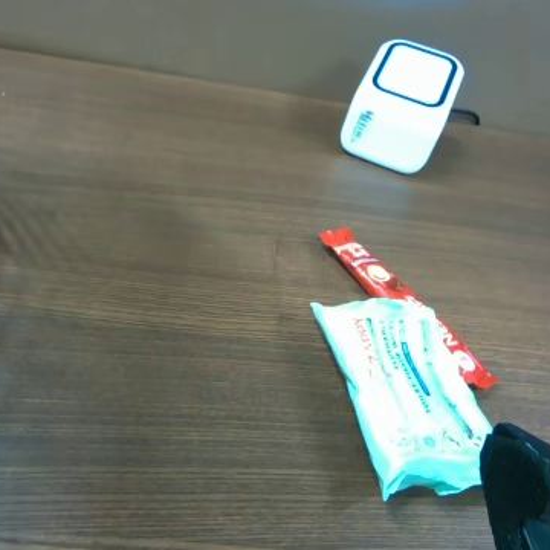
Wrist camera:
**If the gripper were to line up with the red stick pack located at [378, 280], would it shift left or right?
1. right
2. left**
1

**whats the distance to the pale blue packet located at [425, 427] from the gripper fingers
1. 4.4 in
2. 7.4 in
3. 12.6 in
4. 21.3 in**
2

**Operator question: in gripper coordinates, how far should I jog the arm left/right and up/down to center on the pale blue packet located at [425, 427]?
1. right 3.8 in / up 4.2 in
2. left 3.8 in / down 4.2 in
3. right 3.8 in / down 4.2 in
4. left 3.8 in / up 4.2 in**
3

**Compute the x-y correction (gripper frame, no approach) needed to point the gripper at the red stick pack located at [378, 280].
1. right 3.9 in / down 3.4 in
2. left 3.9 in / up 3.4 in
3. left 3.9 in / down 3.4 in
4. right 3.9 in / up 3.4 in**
1

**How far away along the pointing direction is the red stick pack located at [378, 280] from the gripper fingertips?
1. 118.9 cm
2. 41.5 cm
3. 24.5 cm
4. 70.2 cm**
3

